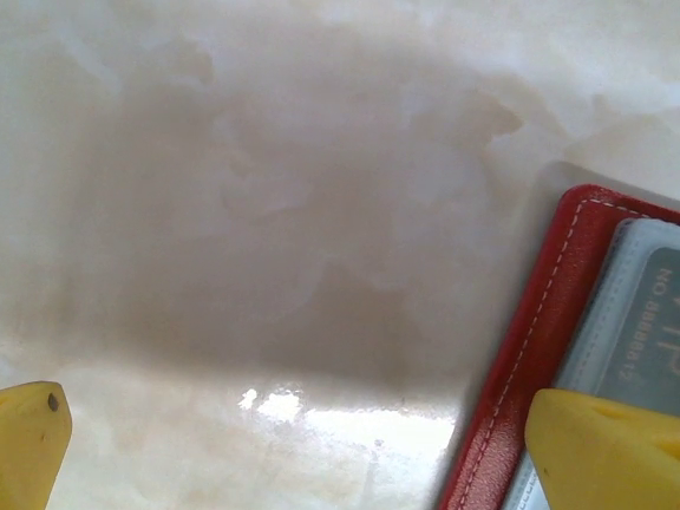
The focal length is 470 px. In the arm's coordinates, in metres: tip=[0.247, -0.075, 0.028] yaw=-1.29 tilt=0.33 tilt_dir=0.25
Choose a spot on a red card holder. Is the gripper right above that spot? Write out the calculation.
Red card holder: pixel (589, 213)
Where the gripper would land: (297, 371)
Error right in the picture ≈ 0.064 m
Error up in the picture ≈ 0.040 m
Picture right, in the arm's axes = (cos(yaw), sin(yaw)) = (cos(-1.29), sin(-1.29)) = (0.277, -0.961)
Picture up, in the arm's axes = (-sin(yaw), cos(yaw)) = (0.961, 0.277)
Move = error right · picture right + error up · picture up = 0.064 · (0.277, -0.961) + 0.040 · (0.961, 0.277) = (0.056, -0.050) m
New position = tip + move = (0.247, -0.075) + (0.056, -0.050) = (0.303, -0.125) m
Distance to move = √(0.056² + (-0.050)²) = 0.075 m
Lined up (within 0.02 m)? 0.075 ≥ 0.02, so no
